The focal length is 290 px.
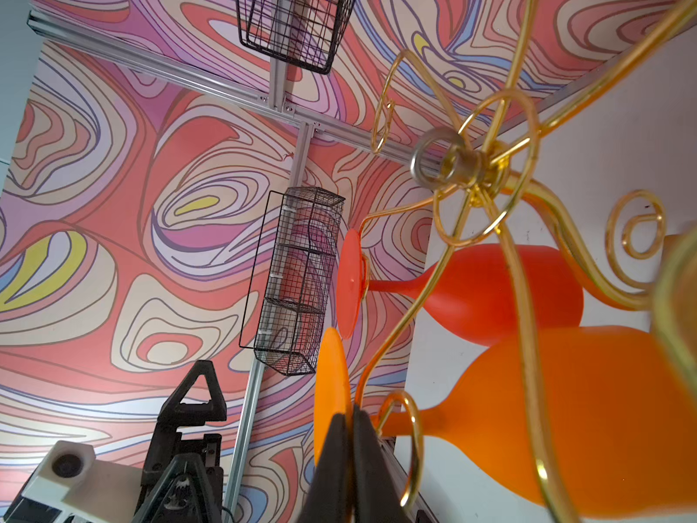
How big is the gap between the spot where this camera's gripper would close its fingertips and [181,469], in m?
0.200

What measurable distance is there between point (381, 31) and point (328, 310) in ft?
1.788

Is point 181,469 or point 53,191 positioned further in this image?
point 53,191

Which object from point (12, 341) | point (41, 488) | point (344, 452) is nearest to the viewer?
point (344, 452)

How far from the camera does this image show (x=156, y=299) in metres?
0.664

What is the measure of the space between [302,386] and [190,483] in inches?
20.97

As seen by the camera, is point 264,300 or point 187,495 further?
point 264,300

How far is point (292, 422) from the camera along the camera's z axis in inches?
28.93

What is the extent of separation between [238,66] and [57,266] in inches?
21.76

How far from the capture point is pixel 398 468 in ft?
2.269

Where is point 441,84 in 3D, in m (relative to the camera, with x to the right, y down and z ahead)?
(0.178, -0.315, 0.560)

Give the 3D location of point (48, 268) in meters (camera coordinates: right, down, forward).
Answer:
(-0.631, 0.013, 0.614)

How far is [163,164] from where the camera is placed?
0.670m

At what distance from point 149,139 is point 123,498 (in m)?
0.664

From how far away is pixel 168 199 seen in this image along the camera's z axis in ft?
2.206

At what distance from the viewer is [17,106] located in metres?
0.598

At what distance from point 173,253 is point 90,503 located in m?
0.524

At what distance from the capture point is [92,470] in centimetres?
24.7

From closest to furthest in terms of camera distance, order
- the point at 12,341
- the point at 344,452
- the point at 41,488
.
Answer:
the point at 344,452 → the point at 41,488 → the point at 12,341

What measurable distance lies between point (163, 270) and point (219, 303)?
0.139 metres

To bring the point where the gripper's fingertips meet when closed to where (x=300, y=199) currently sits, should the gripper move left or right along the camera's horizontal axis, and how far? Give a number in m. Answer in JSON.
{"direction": "left", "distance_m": 0.118}

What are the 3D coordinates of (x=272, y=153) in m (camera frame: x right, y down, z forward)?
(-0.191, -0.252, 0.732)

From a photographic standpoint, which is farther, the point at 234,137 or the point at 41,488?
the point at 234,137

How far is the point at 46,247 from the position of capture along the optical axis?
613 mm

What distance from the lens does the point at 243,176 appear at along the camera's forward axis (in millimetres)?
714

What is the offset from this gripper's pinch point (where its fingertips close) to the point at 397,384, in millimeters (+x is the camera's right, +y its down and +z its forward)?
(134, 265, 713)

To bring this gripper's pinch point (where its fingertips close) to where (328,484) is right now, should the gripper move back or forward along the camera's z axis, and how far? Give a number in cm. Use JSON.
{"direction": "back", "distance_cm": 3.0}
